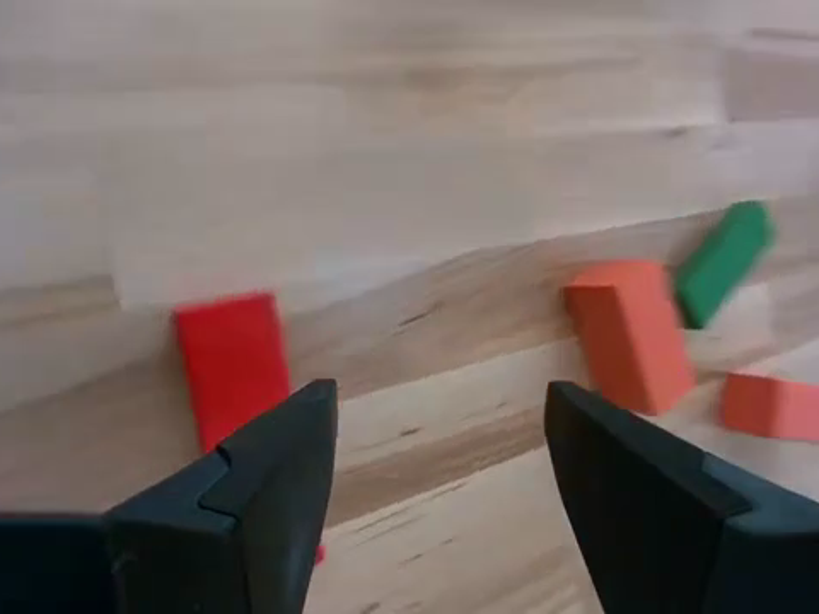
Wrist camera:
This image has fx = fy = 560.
What's the distance from the claw tips to the red block at (229, 330)? Report lengths in cm. Roughly is fine.
=> Approximately 9 centimetres
What lateral correction lines the TCP up with the green block at (714, 272)? Report lengths in cm. Roughly is fine.
=> Right: 14 centimetres
Relative to my fingertips, how far to the side is the orange block at (620, 301)? Report lengths in cm. Roughly is fine.
=> Right: 8 centimetres
Along the approach vector, what's the offset from the TCP to the green block at (714, 272)? Report lengths in cm. Roughly is fine.
=> Approximately 16 centimetres
Along the line the hand is pointing, how far ahead of the fingertips does the orange block at (620, 301) lie? Report lengths in cm. Roughly is fine.
=> Approximately 11 centimetres
